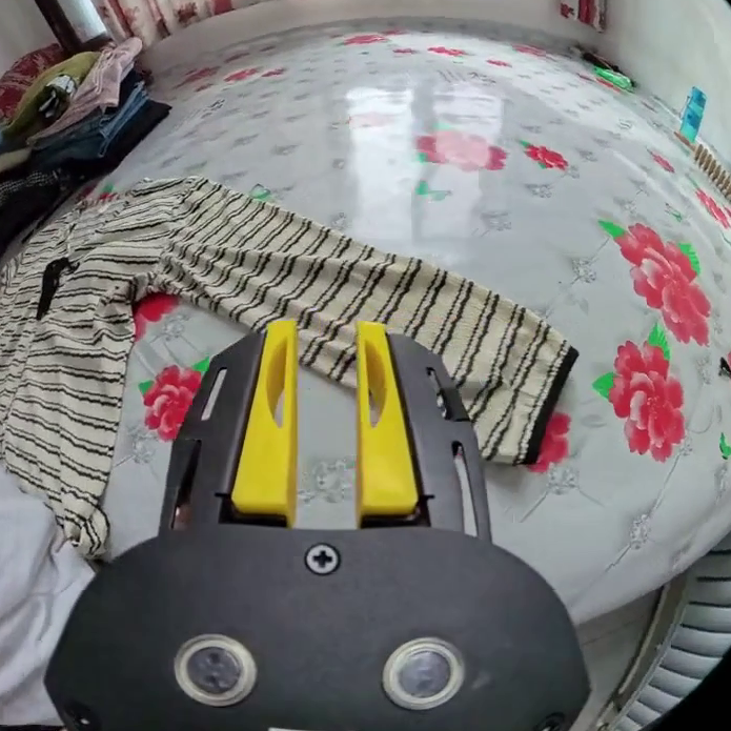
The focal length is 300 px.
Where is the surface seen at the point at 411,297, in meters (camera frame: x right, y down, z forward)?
(0.060, -0.085, 0.368)

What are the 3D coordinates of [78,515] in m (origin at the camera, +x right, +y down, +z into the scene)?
(-0.353, 0.213, 0.238)

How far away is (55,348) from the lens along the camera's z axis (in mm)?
341

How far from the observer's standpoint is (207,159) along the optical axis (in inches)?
20.67

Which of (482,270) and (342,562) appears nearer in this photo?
(342,562)

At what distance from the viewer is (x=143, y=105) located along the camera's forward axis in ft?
1.972

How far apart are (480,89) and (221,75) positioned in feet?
3.955

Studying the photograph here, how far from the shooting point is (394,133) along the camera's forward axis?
51.7 centimetres

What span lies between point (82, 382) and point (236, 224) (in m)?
0.367

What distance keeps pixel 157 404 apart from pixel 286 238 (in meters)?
0.301

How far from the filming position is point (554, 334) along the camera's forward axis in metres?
0.342

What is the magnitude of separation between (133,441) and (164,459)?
60 millimetres

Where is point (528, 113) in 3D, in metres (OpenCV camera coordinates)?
(0.491, -0.659, 0.568)

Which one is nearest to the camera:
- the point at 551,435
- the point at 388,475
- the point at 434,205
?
the point at 388,475

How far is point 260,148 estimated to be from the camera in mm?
519

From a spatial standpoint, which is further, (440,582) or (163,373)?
(163,373)

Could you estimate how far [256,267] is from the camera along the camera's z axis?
385 mm

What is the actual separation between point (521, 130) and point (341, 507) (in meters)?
0.840

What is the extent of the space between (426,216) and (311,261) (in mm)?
197

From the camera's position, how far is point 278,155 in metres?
0.504

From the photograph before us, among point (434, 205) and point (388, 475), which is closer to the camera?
point (388, 475)

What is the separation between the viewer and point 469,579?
0.047 meters

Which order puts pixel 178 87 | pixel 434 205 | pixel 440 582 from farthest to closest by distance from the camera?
pixel 178 87
pixel 434 205
pixel 440 582
